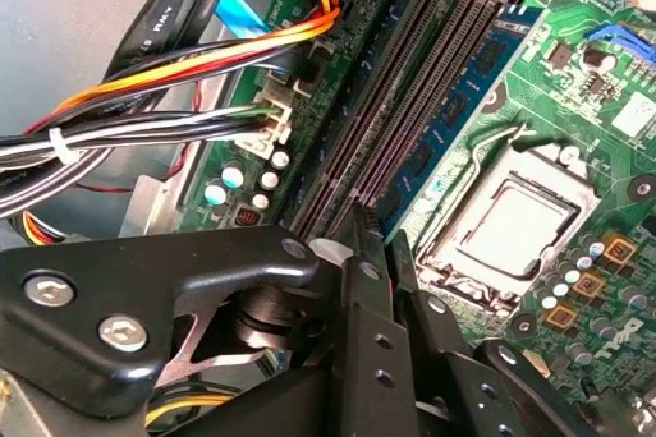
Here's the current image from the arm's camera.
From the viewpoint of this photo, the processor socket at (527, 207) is 193 millimeters away.
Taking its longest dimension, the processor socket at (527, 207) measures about 70 millimeters.
